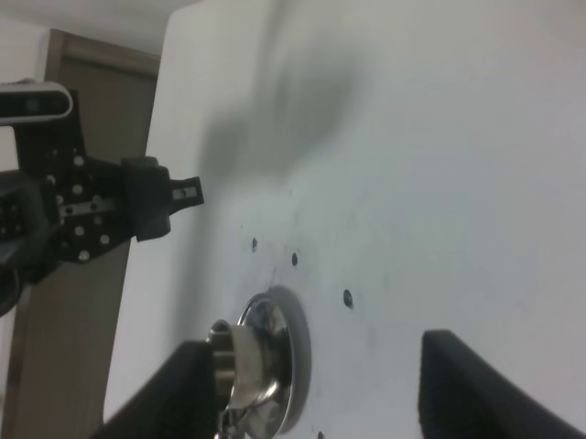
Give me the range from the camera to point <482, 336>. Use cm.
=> Around 22.4 centimeters.
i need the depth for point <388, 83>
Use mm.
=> Around 300 millimeters.
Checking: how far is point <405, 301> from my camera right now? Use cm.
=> Around 26.7 centimeters.
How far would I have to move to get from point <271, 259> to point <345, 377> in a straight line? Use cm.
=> Around 12.0 centimeters.
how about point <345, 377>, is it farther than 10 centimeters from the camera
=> Yes.
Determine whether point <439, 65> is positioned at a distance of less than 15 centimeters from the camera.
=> No.
